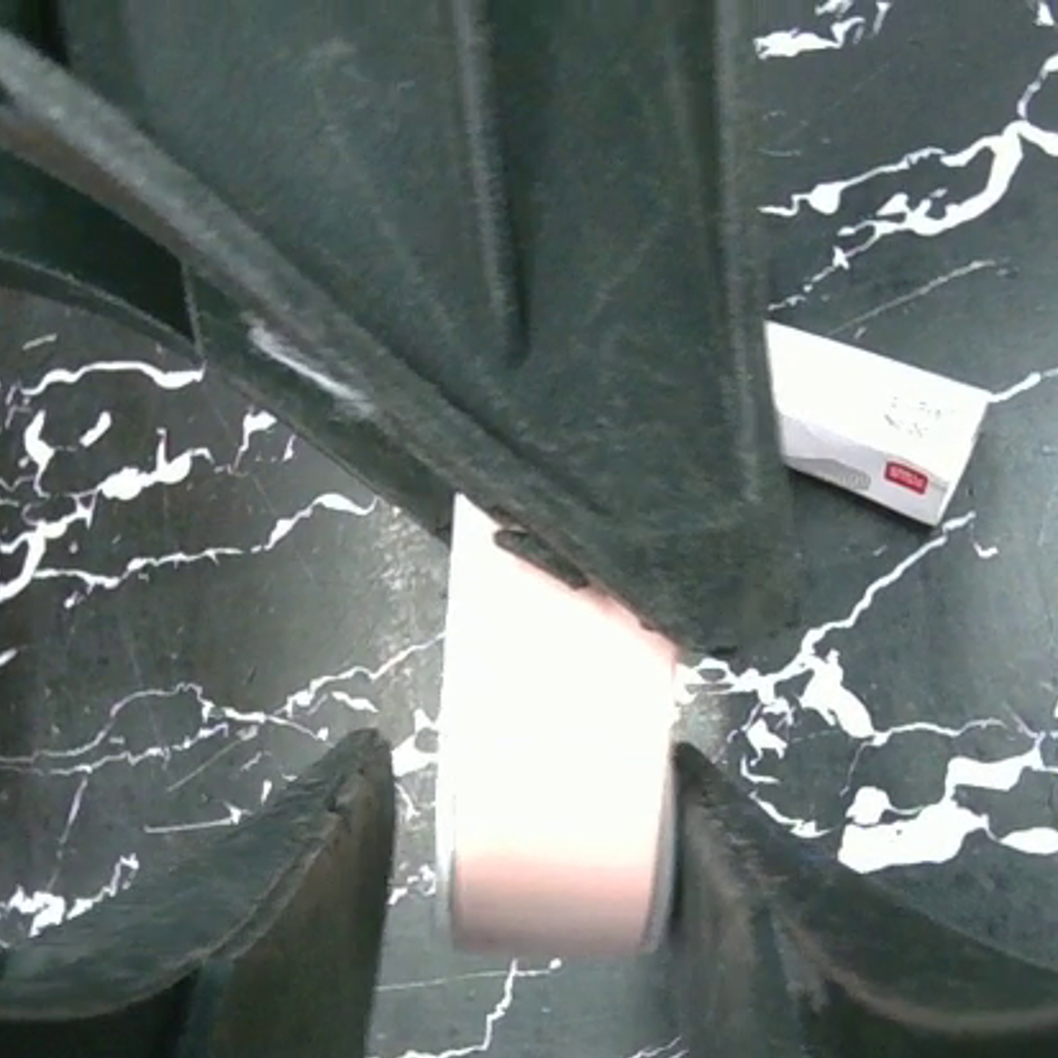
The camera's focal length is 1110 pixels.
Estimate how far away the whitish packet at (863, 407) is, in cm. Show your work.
True size ≈ 2.7 cm
Endpoints: (836, 485), (881, 357)
Size in pixels = √((881 − 836)² + (485 − 357)²) = 136 px
Depth = focal length × true size / size in pixels = 1110 × 2.7 / 136 = 22.0 cm
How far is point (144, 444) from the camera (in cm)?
30.0
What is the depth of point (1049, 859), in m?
0.217
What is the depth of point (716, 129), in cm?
9.5
